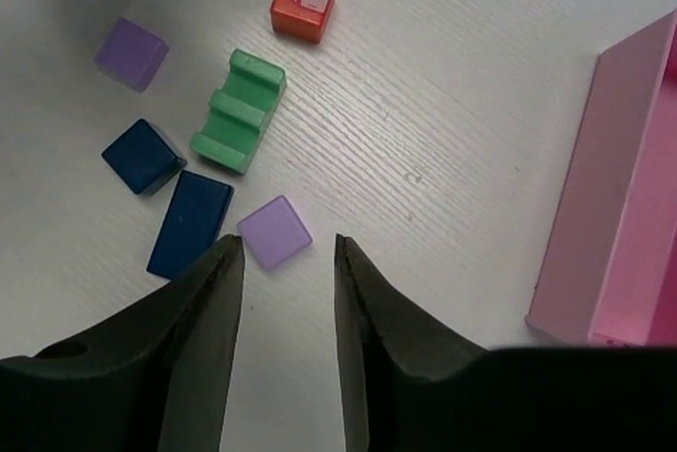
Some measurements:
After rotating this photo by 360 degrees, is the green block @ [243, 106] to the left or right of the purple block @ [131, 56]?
right

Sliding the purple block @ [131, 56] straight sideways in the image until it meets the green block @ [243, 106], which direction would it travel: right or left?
right

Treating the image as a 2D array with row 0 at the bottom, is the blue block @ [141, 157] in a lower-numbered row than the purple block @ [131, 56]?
yes

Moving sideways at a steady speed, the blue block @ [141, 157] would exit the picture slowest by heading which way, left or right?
right

